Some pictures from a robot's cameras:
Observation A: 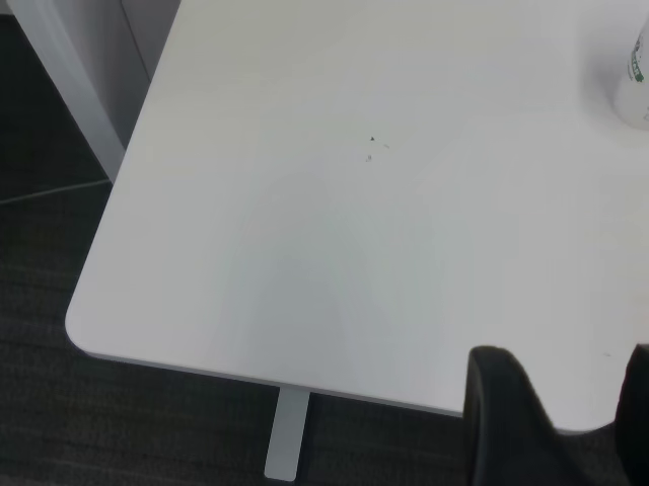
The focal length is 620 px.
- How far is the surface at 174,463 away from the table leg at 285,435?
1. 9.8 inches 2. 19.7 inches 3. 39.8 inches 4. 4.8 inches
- 1
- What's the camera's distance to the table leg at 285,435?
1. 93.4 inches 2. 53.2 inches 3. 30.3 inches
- 2
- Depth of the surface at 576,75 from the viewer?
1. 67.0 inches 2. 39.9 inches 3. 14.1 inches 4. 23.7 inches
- 4
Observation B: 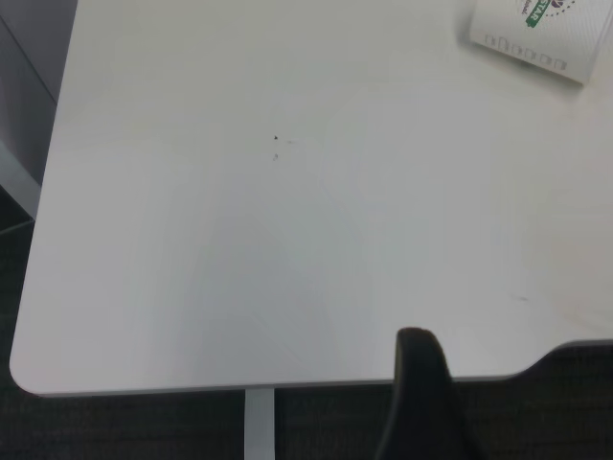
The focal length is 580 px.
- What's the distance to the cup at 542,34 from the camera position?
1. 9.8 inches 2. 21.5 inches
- 2
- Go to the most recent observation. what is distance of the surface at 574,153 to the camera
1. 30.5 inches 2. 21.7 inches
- 2
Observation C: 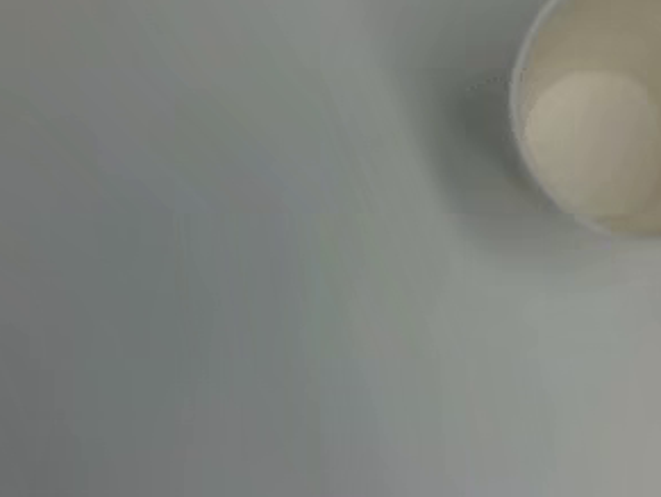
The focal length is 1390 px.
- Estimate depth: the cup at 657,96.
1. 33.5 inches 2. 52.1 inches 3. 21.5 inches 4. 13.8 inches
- 3
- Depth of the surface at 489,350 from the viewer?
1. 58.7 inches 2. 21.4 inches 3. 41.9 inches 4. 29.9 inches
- 2
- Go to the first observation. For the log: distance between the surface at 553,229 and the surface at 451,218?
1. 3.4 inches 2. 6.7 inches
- 1
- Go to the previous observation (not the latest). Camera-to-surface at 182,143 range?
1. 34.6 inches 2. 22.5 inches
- 2
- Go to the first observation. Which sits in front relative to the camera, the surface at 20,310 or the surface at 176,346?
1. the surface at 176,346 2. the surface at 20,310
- 1
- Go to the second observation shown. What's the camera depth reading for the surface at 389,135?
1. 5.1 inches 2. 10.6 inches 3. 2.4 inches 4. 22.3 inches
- 4
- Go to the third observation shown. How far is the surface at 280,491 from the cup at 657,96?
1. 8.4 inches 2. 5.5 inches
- 1
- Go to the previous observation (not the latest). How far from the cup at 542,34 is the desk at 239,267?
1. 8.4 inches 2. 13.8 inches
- 2
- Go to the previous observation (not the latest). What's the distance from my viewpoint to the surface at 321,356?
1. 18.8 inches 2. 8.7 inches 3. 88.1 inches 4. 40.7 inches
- 1
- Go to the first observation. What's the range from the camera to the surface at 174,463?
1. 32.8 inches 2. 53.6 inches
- 2
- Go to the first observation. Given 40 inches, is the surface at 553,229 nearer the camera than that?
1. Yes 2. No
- 1
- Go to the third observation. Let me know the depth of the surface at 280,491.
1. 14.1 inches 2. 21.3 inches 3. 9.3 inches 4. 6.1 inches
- 2
